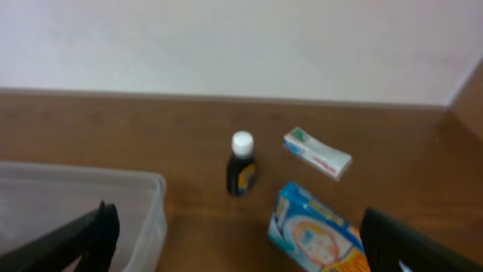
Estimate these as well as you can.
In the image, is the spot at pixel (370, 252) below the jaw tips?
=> yes
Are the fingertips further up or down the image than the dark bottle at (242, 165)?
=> down
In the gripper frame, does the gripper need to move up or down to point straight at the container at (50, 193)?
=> down
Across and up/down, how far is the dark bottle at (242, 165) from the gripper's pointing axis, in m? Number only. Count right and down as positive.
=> [0.003, 0.121]
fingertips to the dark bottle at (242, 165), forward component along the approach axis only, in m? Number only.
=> 0.241
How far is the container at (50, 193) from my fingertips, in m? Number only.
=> 0.365
